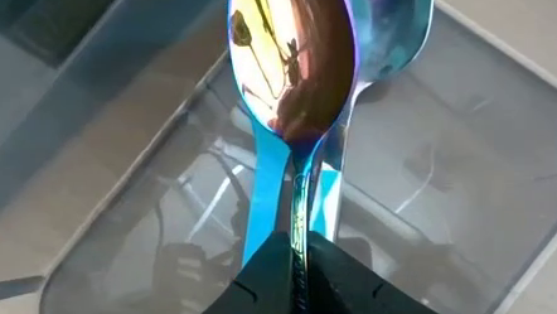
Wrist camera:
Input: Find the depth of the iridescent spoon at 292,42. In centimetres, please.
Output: The camera is 10.1 centimetres from the iridescent spoon at 292,42.
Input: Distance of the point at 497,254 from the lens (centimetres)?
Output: 13.0 centimetres or so.
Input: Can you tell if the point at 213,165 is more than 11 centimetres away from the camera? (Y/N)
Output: Y
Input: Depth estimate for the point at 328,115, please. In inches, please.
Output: About 4.0 inches from the camera.
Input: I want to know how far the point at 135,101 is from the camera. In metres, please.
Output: About 0.145 metres.
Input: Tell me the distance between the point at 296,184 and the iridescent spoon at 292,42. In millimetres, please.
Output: Around 35 millimetres.
